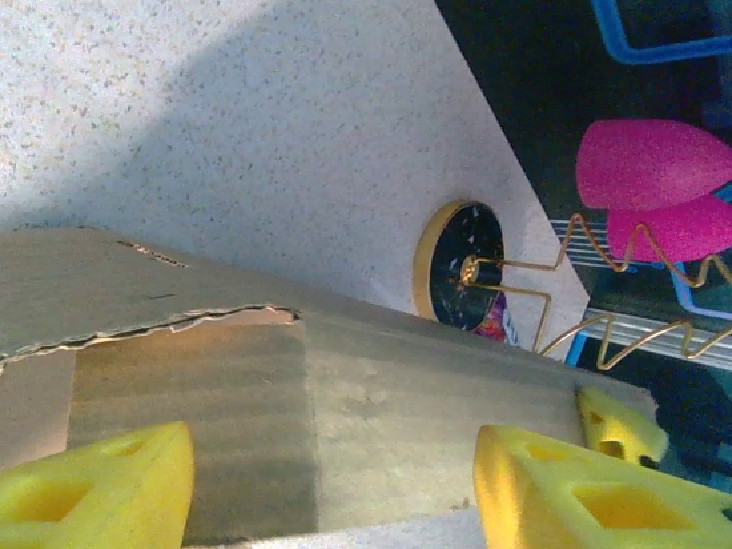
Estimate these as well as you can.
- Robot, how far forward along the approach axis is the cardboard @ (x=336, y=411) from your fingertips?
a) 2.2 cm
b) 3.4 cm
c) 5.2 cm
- a
